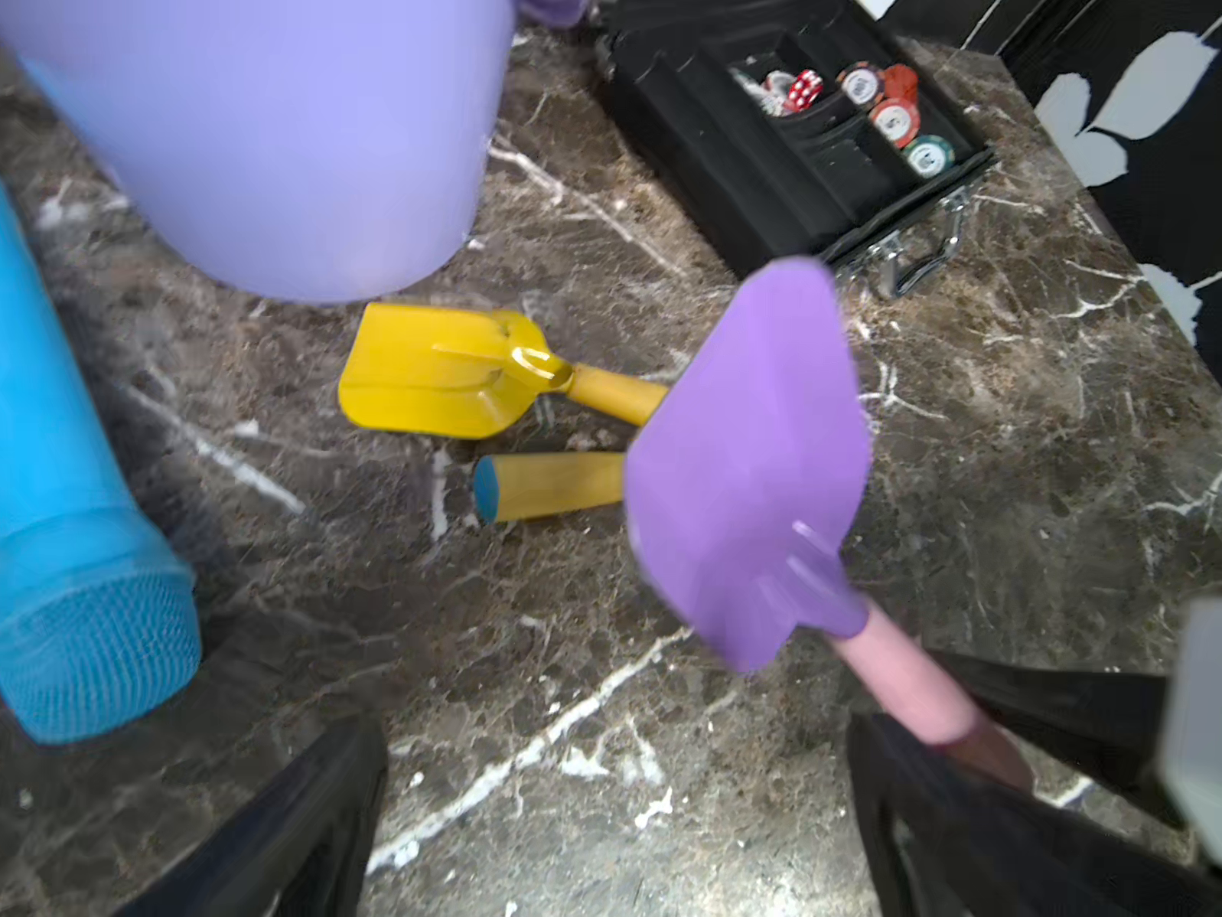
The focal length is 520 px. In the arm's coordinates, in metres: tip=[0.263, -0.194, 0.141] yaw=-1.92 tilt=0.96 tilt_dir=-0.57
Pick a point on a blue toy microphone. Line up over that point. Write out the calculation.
Blue toy microphone: at (10, 396)
Going straight down, the gripper lands at: (518, 724)
Error right in the image ~ -0.176 m
Error up in the image ~ 0.089 m
Image right, in the arm's axes = (cos(yaw), sin(yaw)) = (cos(-1.92), sin(-1.92)) = (-0.342, -0.940)
Image up, in the arm's axes = (-sin(yaw), cos(yaw)) = (0.940, -0.342)
Move = error right * image right + error up * image up = -0.176 * (-0.342, -0.940) + 0.089 * (0.940, -0.342) = (0.144, 0.135) m
Target = tip + move = (0.263, -0.194) + (0.144, 0.135) = (0.407, -0.059) m
Length of the move = sqrt(0.144**2 + 0.135**2) = 0.197 m
Lined up before moving (within 0.02 m)? 0.197 >= 0.02, so no
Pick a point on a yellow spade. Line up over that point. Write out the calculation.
Yellow spade: at (441, 370)
Going straight down, the gripper lands at: (518, 724)
Error right in the image ~ -0.049 m
Error up in the image ~ 0.131 m
Image right, in the arm's axes = (cos(yaw), sin(yaw)) = (cos(-1.92), sin(-1.92)) = (-0.342, -0.940)
Image up, in the arm's axes = (-sin(yaw), cos(yaw)) = (0.940, -0.342)
Move = error right * image right + error up * image up = -0.049 * (-0.342, -0.940) + 0.131 * (0.940, -0.342) = (0.140, 0.001) m
Target = tip + move = (0.263, -0.194) + (0.140, 0.001) = (0.403, -0.193) m
Length of the move = sqrt(0.140**2 + 0.001**2) = 0.140 m
Lined up before moving (within 0.02 m)? 0.140 >= 0.02, so no
